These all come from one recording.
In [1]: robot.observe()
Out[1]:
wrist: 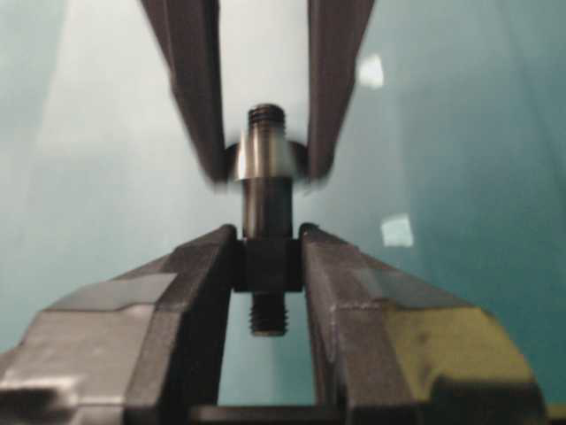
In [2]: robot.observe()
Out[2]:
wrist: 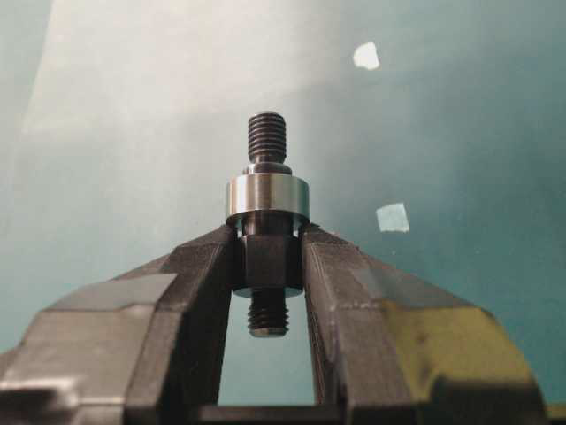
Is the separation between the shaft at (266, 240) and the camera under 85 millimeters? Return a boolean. False
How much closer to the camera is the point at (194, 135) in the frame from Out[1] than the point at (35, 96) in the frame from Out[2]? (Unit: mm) 146 millimeters.
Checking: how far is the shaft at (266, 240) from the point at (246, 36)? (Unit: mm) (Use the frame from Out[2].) Approximately 141 millimeters.
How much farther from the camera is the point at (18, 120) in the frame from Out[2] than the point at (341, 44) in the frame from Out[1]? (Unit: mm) 158 millimeters.
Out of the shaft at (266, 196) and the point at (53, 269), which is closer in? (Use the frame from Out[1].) The shaft at (266, 196).
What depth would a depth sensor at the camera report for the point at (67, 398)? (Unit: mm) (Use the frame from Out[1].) Approximately 60 millimeters.
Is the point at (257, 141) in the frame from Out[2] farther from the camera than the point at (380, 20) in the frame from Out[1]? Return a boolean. False
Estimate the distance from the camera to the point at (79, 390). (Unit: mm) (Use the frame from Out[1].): Approximately 61 millimeters.
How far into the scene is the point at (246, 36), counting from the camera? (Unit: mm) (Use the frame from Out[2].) Approximately 256 millimeters.
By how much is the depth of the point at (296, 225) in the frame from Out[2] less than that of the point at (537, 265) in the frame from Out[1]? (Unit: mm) 34 millimeters.
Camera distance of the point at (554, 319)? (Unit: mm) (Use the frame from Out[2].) Approximately 183 millimeters.
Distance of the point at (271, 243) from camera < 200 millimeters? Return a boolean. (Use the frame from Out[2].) True
